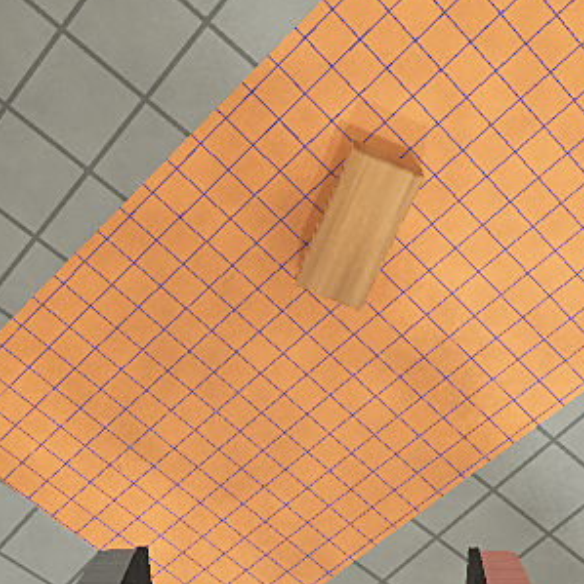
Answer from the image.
1. What two moves in the plane at right angles to the fingers would put the TCP in line with the spot at (372,110)? Answer in a sentence.
Along its own axes, the gripper should go toward the spot at (372,110) by 1 centimetre to the right and 6 centimetres up.
2. The block @ (358,225) closer than 13 centimetres to the fingertips? (yes/no)
no
3. State the lateral offset of the spot at (221,375) with respect to the gripper tips. Answer in a sentence.
The TCP must translate sideways to align with the spot at (221,375), by 7 centimetres to the left.
